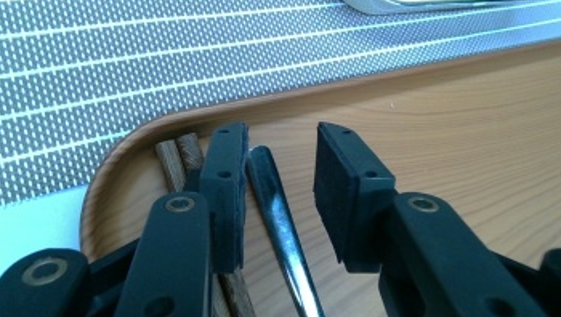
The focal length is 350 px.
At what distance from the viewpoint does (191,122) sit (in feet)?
0.349

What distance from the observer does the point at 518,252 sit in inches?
6.49

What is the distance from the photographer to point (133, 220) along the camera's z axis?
0.101 metres

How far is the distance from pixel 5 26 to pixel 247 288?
111 mm

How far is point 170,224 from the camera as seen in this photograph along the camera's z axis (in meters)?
0.065

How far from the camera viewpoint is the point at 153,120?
0.100 meters

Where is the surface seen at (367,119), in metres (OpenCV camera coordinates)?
(0.036, -0.016, 0.146)

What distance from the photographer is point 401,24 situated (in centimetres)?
17.1

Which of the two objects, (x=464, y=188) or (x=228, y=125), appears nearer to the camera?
(x=228, y=125)

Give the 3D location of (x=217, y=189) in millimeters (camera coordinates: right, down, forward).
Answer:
(-14, 7, 75)

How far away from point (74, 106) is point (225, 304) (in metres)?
0.077

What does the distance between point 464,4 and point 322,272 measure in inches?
5.62

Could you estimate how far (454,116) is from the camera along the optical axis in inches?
6.56

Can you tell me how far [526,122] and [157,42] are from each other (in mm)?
186

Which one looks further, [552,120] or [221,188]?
[552,120]

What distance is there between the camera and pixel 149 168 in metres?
0.105

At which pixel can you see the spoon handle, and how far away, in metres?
(278, 207), 0.119 metres

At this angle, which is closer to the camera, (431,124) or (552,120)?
(431,124)
